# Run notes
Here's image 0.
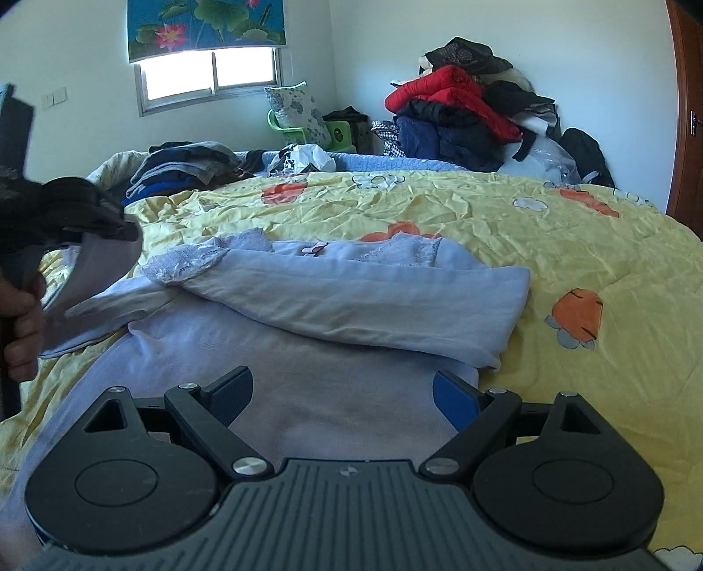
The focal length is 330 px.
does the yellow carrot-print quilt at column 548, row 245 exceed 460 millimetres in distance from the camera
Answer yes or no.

No

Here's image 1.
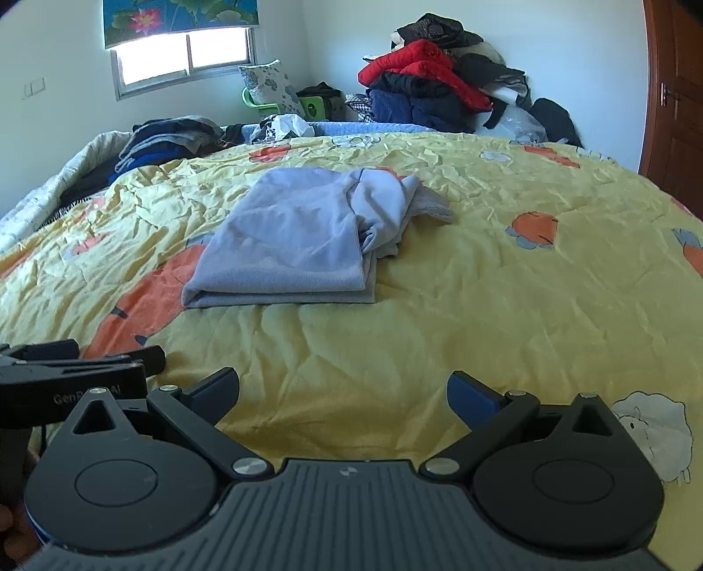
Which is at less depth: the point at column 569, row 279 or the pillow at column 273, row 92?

The point at column 569, row 279

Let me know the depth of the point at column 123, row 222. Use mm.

413 millimetres

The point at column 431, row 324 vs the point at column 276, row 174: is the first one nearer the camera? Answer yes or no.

Yes

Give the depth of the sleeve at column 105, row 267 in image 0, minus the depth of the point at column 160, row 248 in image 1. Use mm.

-104 millimetres

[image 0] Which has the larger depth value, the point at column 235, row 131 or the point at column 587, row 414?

The point at column 235, row 131

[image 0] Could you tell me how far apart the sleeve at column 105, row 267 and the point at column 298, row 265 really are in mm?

190 millimetres

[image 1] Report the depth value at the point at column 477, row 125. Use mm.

1445 millimetres

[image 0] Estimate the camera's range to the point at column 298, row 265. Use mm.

332 millimetres

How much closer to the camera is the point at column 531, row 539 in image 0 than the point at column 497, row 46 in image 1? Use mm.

1414 millimetres

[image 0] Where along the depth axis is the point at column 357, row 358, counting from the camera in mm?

217 millimetres

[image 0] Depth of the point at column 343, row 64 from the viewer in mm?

2333 millimetres

